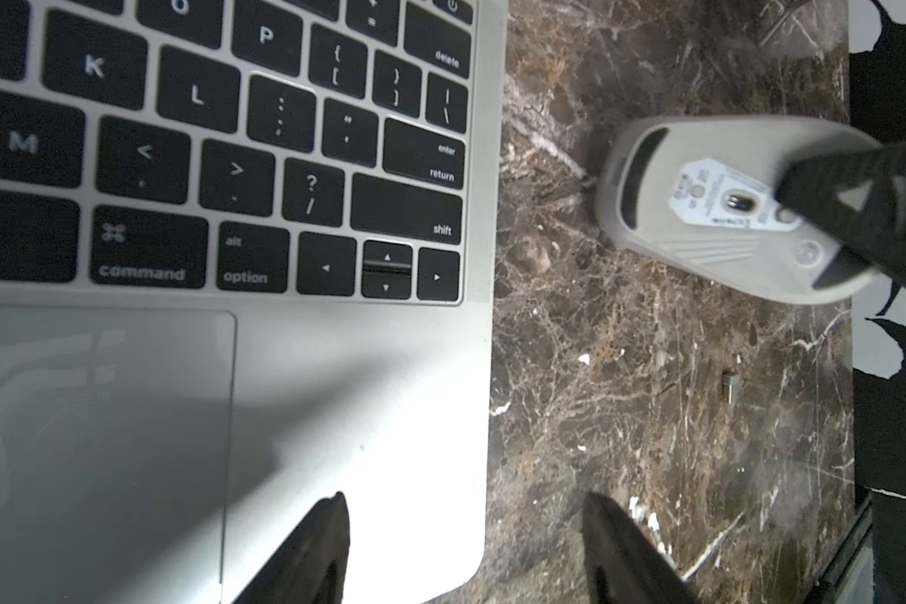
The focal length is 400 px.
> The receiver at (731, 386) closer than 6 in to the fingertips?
No.
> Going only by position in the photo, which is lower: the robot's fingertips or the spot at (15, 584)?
The spot at (15, 584).
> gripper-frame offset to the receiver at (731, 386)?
7.5 in to the right; 3.8 in down; 6.3 in forward.
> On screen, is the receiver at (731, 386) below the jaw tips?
No.
